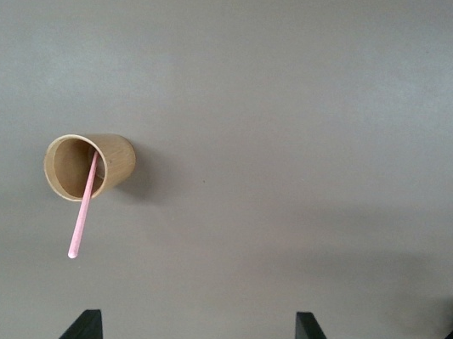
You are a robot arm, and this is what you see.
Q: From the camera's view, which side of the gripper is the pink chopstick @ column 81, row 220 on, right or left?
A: left
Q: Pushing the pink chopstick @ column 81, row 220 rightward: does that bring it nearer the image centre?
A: yes
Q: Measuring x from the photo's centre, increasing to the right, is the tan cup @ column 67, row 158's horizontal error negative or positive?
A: negative
